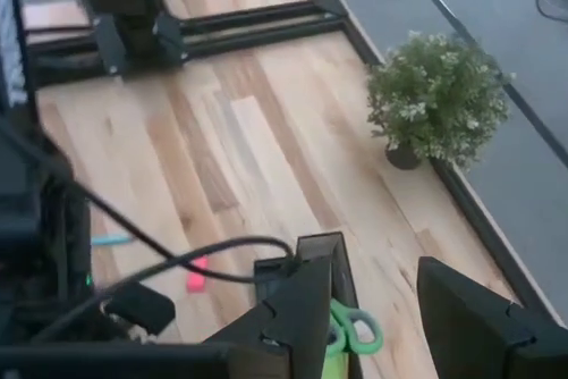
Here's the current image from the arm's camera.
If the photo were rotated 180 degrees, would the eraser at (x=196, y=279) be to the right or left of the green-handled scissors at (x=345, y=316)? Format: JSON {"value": "right"}
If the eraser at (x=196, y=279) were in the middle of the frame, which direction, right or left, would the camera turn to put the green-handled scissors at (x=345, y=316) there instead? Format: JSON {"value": "right"}
